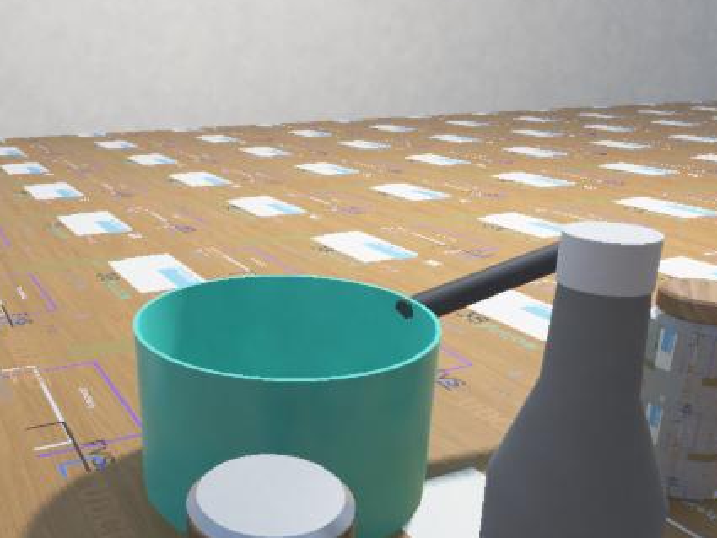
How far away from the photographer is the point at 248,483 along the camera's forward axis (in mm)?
306

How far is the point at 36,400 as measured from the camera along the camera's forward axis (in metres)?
0.622

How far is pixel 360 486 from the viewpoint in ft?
1.491

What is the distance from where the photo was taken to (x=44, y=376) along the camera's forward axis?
0.667 meters

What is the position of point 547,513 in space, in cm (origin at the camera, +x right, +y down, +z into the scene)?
(6.1, 8.1, 27.0)

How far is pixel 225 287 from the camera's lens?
1.943 ft

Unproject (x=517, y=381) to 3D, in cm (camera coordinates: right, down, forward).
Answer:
(13.6, 10.1, 72.1)

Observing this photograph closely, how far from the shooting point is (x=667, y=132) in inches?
105.42

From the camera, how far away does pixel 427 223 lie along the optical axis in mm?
1320

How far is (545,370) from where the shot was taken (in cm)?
27.9

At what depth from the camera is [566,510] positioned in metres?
0.268
